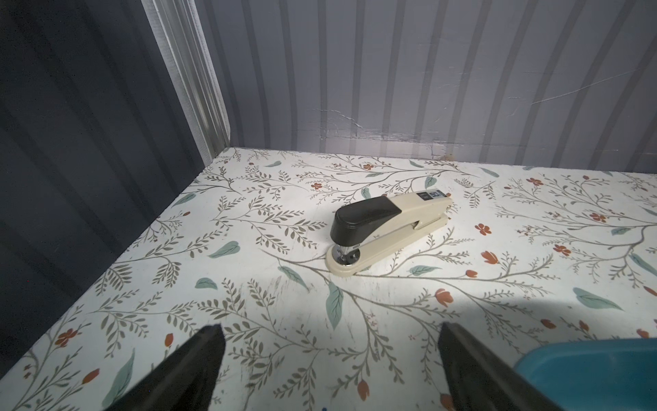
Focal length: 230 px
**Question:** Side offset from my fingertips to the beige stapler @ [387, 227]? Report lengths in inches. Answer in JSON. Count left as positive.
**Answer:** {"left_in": -2.2}

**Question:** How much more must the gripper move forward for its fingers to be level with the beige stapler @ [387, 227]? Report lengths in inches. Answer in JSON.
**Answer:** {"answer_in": 4.9}

